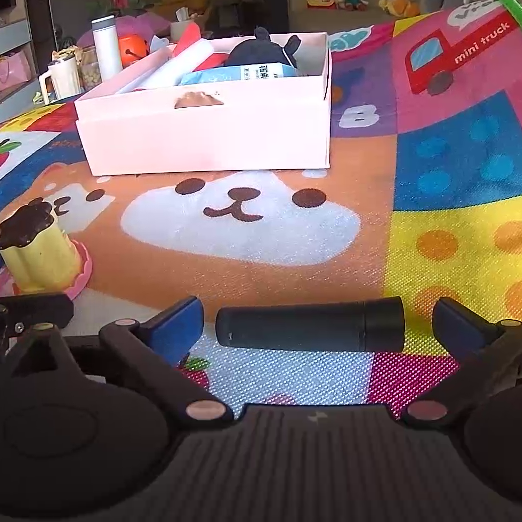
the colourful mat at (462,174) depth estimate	23.4 centimeters
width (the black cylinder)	1.9 centimeters
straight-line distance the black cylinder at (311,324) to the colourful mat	15.0 centimeters
